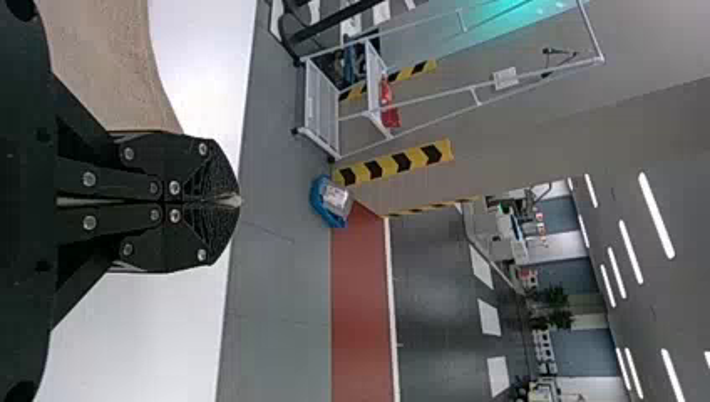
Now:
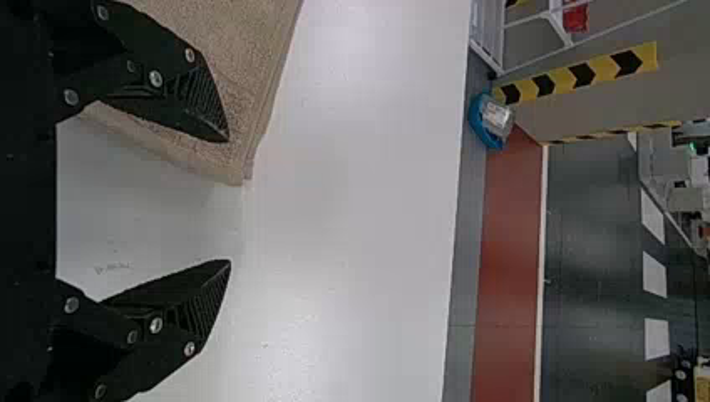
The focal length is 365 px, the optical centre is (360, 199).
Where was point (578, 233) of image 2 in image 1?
[423, 293]
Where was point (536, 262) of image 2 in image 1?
[387, 328]
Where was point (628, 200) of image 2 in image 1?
[461, 255]
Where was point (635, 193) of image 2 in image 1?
[465, 249]
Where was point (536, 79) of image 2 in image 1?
[367, 164]
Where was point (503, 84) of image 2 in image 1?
[340, 168]
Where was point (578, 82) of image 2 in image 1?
[400, 168]
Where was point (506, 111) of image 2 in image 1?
[344, 192]
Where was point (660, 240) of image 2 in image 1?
[489, 286]
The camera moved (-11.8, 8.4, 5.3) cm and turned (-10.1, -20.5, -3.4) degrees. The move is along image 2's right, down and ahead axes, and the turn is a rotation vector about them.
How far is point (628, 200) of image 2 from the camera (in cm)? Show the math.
Same point in image 1: (461, 255)
Lens distortion: small
With the camera's turn undone = (461, 255) rotated by (10.1, 20.5, 3.4) degrees = (620, 205)
Shift in x = 620 − 628 = -8 px, too small to triangulate
Depth by eye ≈ 479.8 cm
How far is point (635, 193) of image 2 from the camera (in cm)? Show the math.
Same point in image 1: (465, 249)
Lens distortion: small
With the camera's turn undone = (465, 249) rotated by (10.1, 20.5, 3.4) degrees = (626, 199)
Shift in x = 626 − 635 = -9 px, too small to triangulate
Depth by eye ≈ 510.3 cm
